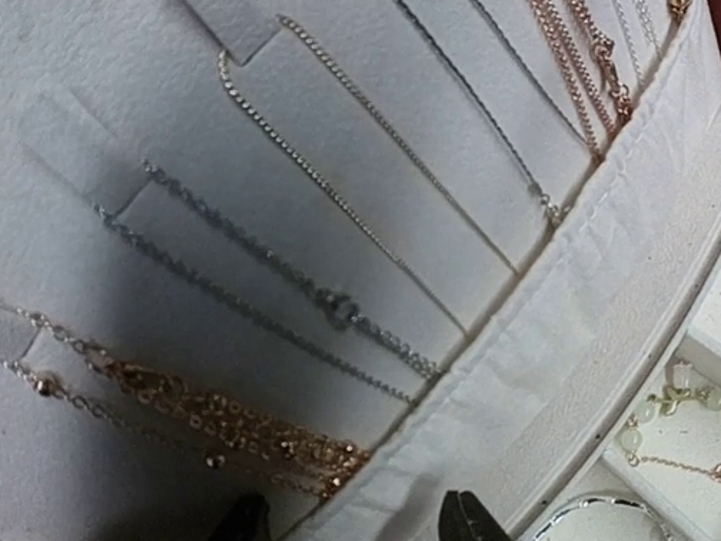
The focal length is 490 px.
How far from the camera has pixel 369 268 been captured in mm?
82

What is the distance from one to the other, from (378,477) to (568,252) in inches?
2.60

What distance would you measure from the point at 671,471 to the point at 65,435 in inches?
7.56

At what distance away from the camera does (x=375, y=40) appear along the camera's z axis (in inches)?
2.58

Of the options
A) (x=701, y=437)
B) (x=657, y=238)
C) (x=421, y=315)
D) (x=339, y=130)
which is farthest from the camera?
(x=701, y=437)

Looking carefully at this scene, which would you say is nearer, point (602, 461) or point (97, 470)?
point (97, 470)

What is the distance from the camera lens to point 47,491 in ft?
0.211

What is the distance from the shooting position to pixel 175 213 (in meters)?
0.060

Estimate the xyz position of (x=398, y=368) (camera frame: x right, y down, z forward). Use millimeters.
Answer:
(7, 19, 95)

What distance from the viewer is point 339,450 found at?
9.5 centimetres

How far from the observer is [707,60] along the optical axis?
0.388ft

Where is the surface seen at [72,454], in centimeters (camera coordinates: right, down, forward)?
(-4.5, 2.9, 6.5)

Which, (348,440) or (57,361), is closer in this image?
(57,361)

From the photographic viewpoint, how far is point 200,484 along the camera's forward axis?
0.262 feet

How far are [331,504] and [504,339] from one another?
53mm

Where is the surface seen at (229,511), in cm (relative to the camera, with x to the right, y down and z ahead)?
(-2.4, 4.6, 8.3)

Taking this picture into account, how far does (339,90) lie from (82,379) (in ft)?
0.181

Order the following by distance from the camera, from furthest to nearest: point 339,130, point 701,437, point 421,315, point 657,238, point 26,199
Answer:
point 701,437
point 657,238
point 421,315
point 339,130
point 26,199

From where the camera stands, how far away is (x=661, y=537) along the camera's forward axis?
0.141 m

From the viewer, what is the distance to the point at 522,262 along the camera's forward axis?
4.06 inches

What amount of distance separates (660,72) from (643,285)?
59 millimetres

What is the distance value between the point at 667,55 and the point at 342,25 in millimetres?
99

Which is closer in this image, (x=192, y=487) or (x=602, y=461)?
(x=192, y=487)
